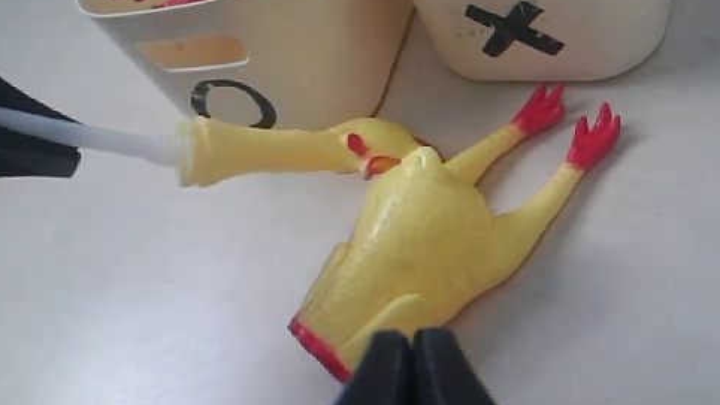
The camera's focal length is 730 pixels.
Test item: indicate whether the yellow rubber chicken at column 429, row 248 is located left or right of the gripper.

Confirmed: right.

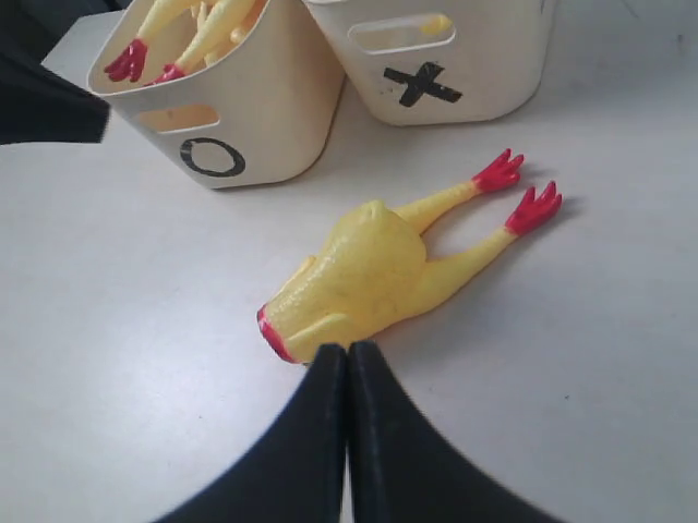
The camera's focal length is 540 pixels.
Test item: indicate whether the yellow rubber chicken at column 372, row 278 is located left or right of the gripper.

Confirmed: right.

